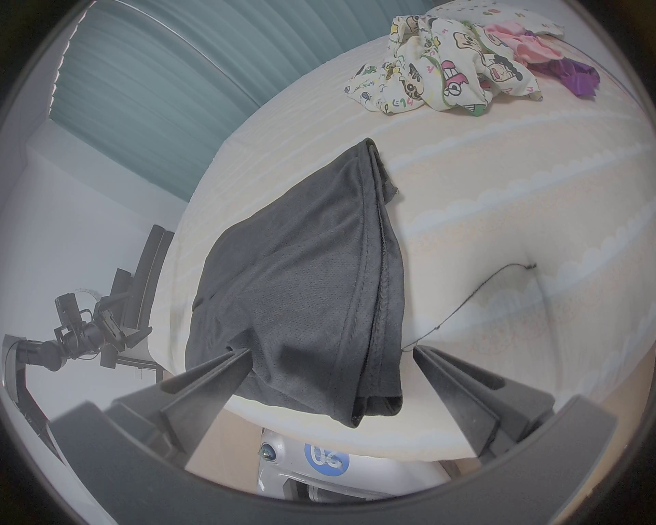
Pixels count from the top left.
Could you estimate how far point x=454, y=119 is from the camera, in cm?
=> 13.6cm
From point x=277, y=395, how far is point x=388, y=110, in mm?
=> 336mm
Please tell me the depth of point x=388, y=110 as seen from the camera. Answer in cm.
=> 18.2cm
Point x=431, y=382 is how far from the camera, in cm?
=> 6.7cm
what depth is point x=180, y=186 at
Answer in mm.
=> 1663mm
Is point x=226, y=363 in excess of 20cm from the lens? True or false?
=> false
